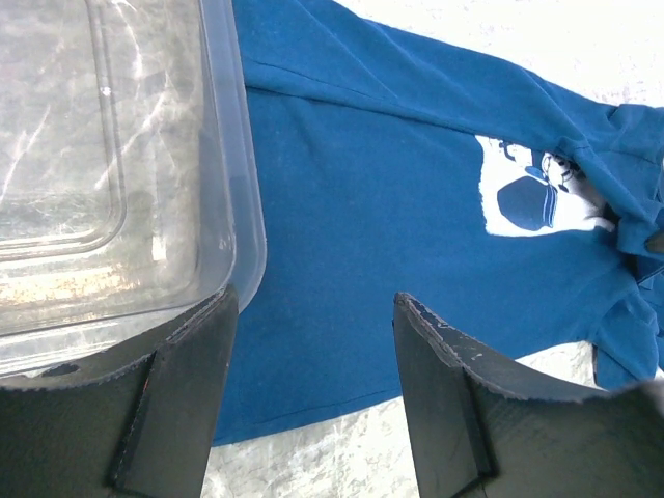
Please tell me the depth of the spot at (404, 280) as seen from the camera.

336 millimetres or so.

At what distance from the camera does the spot at (527, 311) appear?

Roughly 387 millimetres.

Distance of the spot at (404, 280) relative to the spot at (276, 39)?

213 millimetres or so.

Is the spot at (618, 92) more distant from the camera than 300 millimetres?

Yes.

How far does the spot at (163, 114) sit from the spot at (662, 248)?

Straight line: 457 millimetres.

Please report the distance between the lens and the spot at (662, 248).

Close to 386 millimetres.

